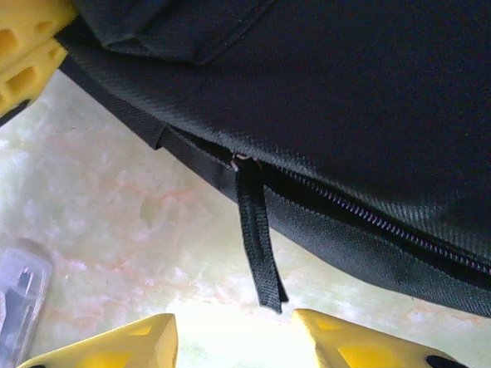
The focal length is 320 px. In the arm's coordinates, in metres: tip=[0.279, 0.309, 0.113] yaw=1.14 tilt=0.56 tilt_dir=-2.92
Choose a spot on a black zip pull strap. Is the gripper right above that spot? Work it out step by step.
Black zip pull strap: pixel (253, 170)
Where the gripper would land: (294, 262)
Error right in the image: about 0.003 m
Error up in the image: about 0.046 m
Image right, in the arm's axes = (cos(yaw), sin(yaw)) = (cos(1.14), sin(1.14)) = (0.418, 0.909)
Image up, in the arm's axes = (-sin(yaw), cos(yaw)) = (-0.909, 0.418)
Move = error right * image right + error up * image up = 0.003 * (0.418, 0.909) + 0.046 * (-0.909, 0.418) = (-0.041, 0.022) m
Goal = tip + move = (0.279, 0.309) + (-0.041, 0.022) = (0.238, 0.331) m
Distance to move = sqrt((-0.041)^2 + 0.022^2) = 0.047 m
Lined up (within 0.02 m)? 0.047 >= 0.02, so no
